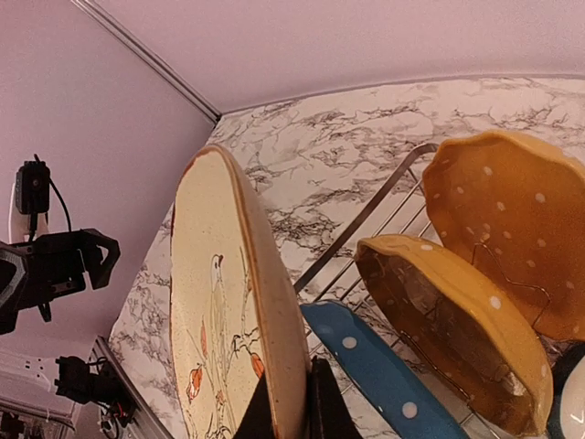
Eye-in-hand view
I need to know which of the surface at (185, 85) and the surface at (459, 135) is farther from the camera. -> surface at (185, 85)
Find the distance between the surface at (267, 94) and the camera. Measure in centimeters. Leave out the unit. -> 73.3
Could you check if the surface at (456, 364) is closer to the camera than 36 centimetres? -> yes
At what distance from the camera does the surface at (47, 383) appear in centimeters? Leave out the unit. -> 42.1
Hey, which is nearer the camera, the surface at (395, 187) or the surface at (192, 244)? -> surface at (192, 244)
